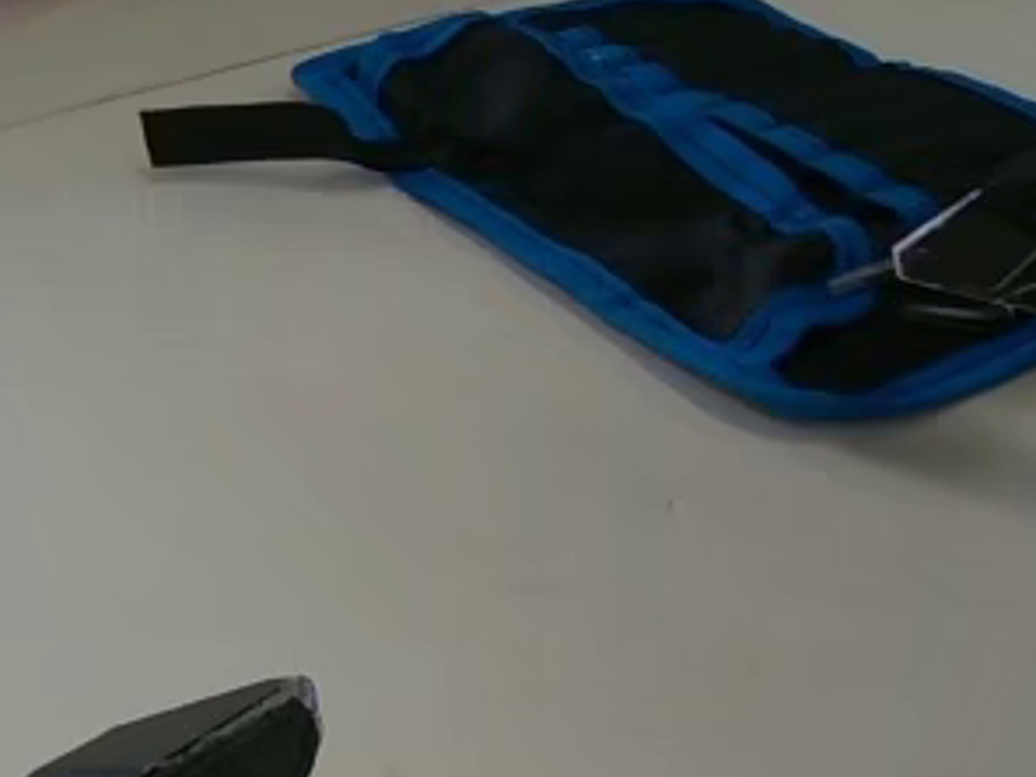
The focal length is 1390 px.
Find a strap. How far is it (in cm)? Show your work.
Pixel: (253, 131)
Endpoints: (144, 133), (354, 136)
Apparent size = √((354 − 144)² + (136 − 133)²) = 210 px
True size ≈ 4.9 cm
Distance = focal length × true size / apparent size = 1390 × 4.9 / 210 = 32.4 cm
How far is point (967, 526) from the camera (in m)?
0.248
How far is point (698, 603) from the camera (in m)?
0.225
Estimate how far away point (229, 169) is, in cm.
33.0
